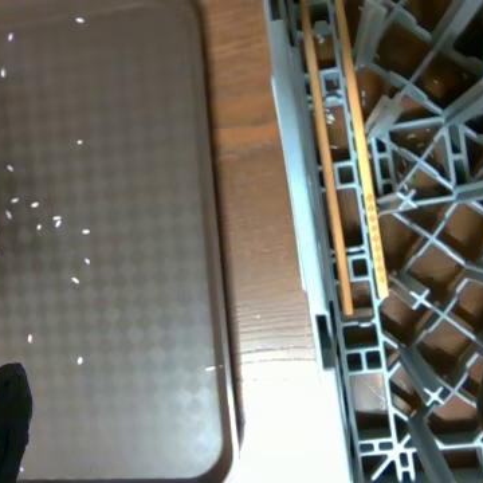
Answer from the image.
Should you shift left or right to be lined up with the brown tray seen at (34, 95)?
left

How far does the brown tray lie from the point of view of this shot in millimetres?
~356 mm

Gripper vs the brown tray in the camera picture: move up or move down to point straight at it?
up

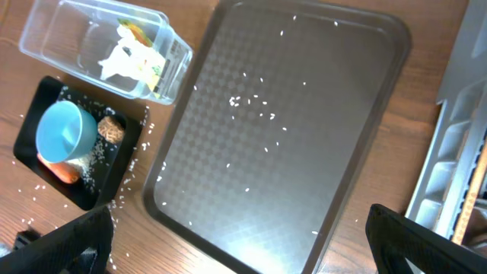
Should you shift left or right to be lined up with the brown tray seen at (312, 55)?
right

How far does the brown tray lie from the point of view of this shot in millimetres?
~364 mm

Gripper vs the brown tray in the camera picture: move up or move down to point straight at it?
up

